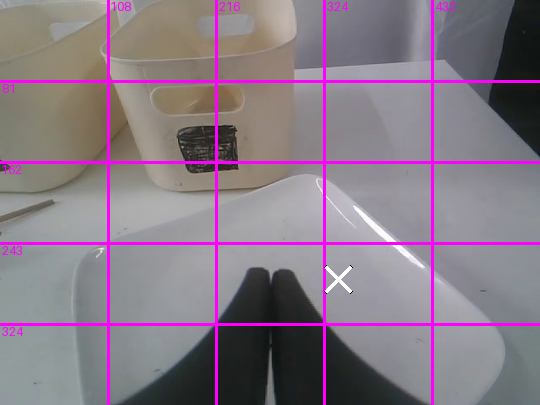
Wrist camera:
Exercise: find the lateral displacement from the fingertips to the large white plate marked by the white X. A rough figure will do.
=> Right by 6 cm.
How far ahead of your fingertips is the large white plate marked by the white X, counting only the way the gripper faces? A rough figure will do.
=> 17 cm.
